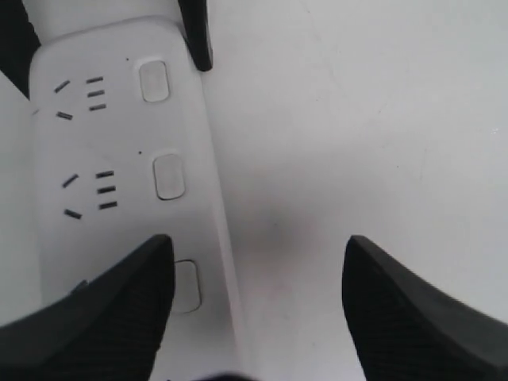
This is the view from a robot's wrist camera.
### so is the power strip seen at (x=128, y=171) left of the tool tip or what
yes

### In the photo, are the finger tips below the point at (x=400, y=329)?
no

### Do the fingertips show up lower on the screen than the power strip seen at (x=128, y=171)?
yes

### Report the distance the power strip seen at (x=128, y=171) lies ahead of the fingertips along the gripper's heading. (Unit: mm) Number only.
47

